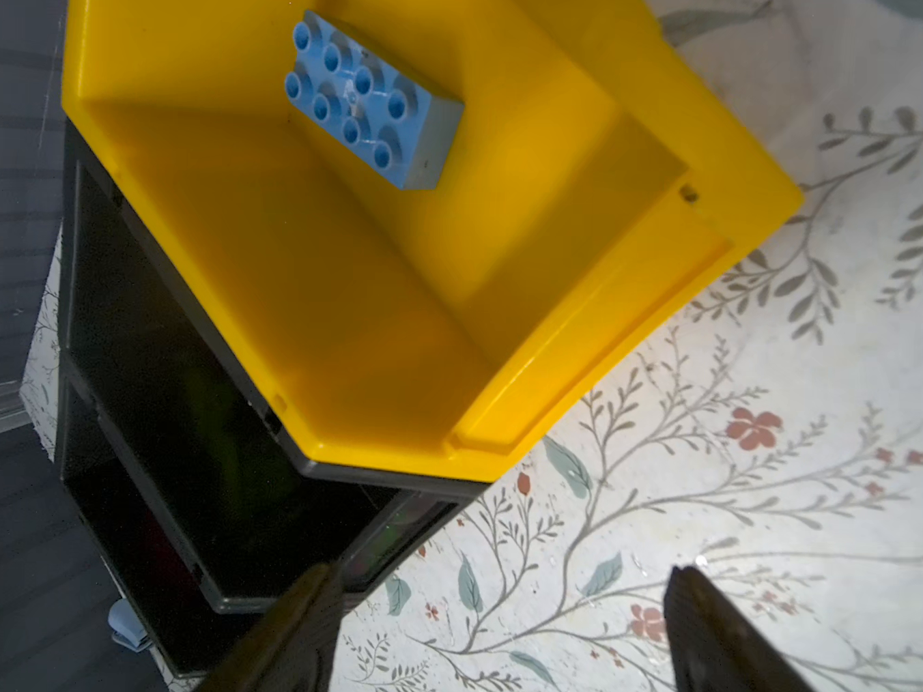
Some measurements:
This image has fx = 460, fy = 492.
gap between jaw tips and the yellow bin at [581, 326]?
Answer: 60 millimetres
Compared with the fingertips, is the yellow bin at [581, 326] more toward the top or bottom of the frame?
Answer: top
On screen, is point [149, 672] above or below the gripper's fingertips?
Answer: below
